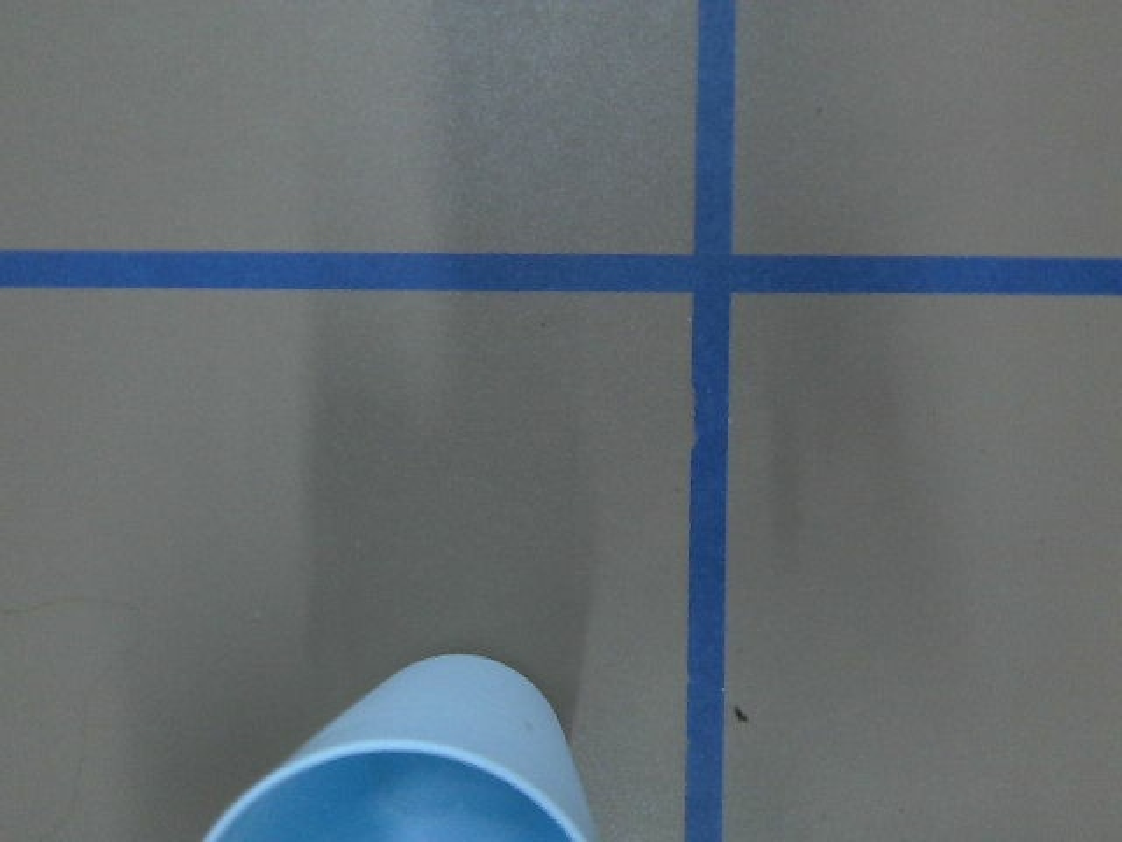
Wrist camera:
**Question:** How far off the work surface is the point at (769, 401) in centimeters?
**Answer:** 0.0 centimeters

